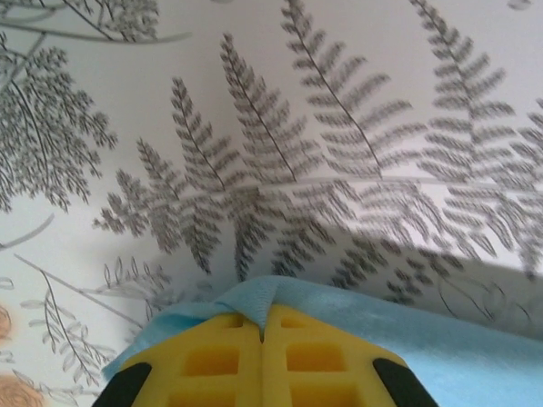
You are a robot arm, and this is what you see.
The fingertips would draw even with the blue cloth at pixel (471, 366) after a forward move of 0.2 in.
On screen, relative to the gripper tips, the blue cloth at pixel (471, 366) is lower.
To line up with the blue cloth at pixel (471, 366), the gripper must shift right.
